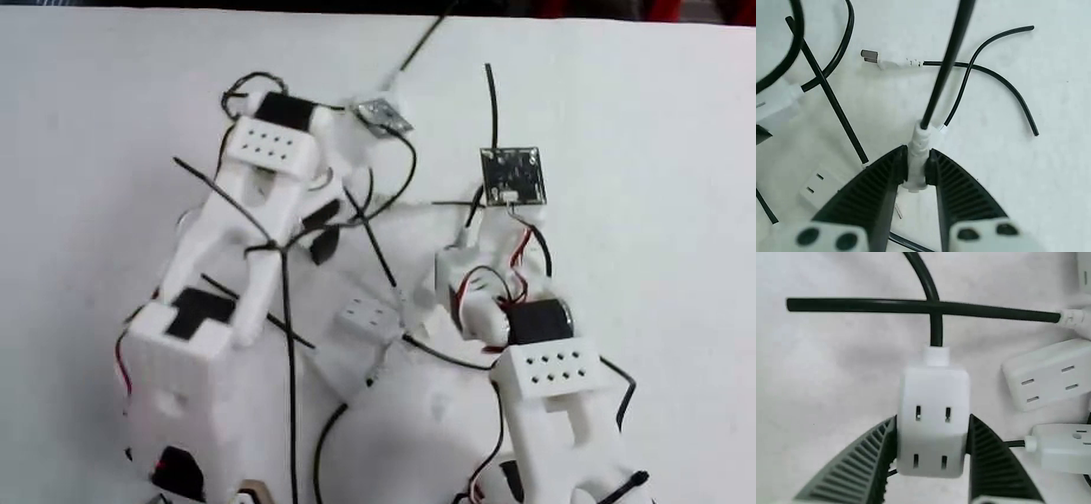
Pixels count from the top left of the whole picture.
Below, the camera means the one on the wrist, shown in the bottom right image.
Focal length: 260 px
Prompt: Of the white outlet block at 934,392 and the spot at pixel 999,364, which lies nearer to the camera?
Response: The white outlet block at 934,392.

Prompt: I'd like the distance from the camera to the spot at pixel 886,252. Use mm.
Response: 114 mm.

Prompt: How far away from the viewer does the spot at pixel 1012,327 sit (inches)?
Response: 5.5 in.

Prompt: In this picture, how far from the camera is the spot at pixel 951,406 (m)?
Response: 0.104 m.

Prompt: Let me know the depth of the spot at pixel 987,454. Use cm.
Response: 9.5 cm.

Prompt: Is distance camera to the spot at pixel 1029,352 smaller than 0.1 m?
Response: No.

